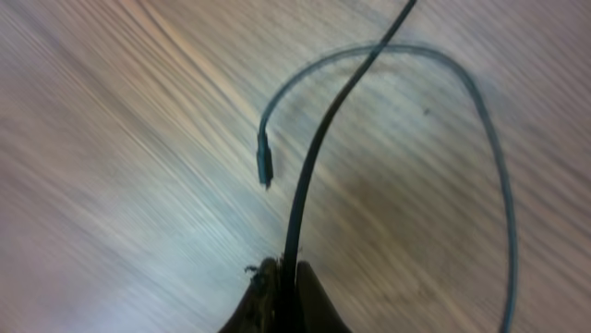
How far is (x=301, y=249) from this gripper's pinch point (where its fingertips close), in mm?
148

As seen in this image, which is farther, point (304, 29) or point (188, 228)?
point (188, 228)

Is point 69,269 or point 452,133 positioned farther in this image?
point 69,269

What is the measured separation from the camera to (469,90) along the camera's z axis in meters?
0.200

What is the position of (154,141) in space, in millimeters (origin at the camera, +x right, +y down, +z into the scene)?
(-114, -19, 246)

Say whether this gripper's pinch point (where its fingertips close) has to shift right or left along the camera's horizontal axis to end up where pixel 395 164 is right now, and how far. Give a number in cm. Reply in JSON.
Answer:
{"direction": "right", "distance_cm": 7.4}

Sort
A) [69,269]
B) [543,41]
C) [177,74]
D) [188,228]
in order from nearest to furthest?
[543,41], [177,74], [188,228], [69,269]

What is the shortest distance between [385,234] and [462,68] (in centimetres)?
12.7

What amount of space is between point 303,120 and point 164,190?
0.131m

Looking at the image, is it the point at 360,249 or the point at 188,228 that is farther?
the point at 188,228

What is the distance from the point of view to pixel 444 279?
8.79 inches

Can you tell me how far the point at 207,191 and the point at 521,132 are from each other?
23.2 centimetres

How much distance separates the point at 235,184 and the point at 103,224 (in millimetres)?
132

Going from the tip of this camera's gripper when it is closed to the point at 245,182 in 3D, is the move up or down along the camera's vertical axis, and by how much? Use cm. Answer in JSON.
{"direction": "up", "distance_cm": 2.1}

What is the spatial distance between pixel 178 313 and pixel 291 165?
17.3cm

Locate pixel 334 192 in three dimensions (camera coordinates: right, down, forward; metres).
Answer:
(0.032, 0.021, 0.227)

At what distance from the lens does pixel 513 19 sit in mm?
190

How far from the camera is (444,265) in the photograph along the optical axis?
0.727 feet

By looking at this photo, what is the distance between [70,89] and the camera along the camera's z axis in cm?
25.1

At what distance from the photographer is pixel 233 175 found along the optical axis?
0.784 ft

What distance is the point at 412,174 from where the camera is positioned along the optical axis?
0.215 meters

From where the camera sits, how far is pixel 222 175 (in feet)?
0.789

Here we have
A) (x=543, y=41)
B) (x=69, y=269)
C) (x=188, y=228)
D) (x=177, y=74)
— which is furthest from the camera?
(x=69, y=269)

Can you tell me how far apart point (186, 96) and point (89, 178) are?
12.0 cm

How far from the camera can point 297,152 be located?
0.227 metres

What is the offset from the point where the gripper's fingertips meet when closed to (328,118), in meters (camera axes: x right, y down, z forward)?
(0.026, -0.069, 0.125)

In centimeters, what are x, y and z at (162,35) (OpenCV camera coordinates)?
(-10.1, -10.0, 23.0)
